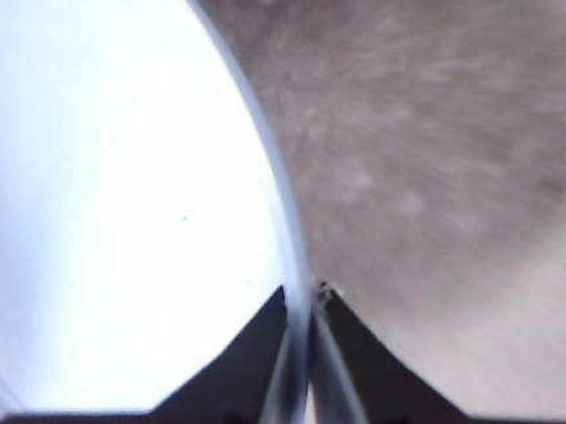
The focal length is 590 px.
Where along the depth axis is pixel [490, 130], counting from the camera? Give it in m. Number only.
0.233

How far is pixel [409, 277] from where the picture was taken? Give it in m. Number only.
0.252

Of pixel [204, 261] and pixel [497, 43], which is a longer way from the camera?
pixel [497, 43]

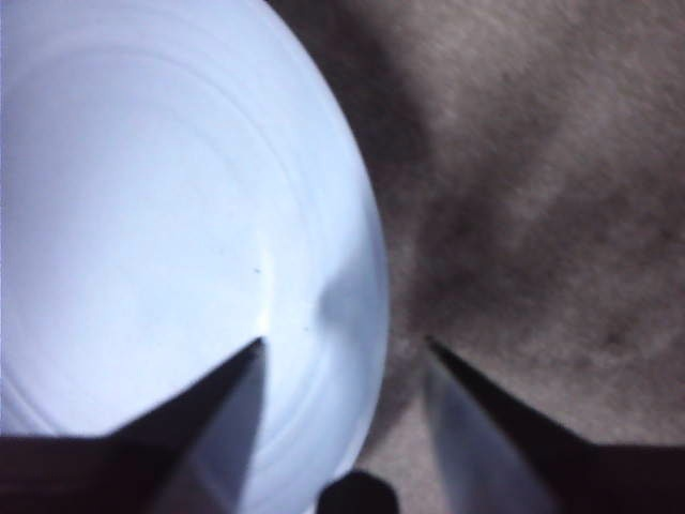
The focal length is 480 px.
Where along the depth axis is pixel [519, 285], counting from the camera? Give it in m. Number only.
0.132

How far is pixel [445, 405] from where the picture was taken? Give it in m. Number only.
0.109

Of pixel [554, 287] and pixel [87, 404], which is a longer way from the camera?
pixel [87, 404]

